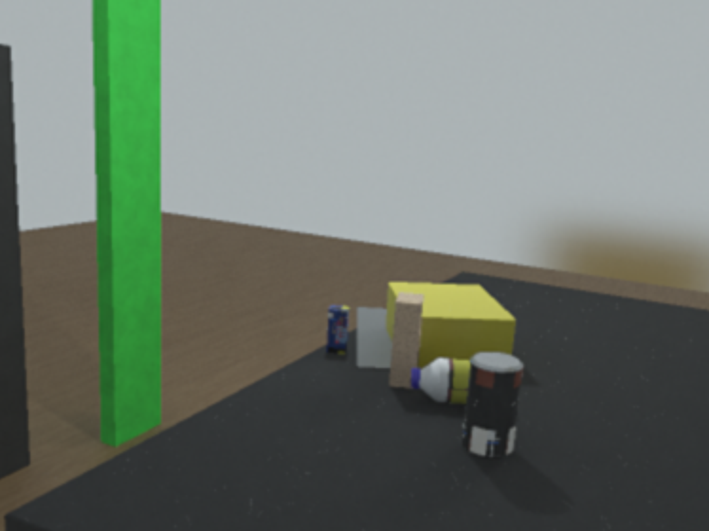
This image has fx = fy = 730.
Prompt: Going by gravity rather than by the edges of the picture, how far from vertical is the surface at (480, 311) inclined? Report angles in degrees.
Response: 88

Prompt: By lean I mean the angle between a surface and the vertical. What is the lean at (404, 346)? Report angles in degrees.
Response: 0

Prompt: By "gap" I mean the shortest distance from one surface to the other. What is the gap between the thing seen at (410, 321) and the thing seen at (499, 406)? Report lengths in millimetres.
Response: 180

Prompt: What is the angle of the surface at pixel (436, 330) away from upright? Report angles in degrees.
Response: 0

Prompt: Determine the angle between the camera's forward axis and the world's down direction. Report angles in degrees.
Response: 78

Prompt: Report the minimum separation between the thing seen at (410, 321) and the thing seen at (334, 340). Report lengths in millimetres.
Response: 113

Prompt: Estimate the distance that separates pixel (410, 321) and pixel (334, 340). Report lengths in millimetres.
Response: 206

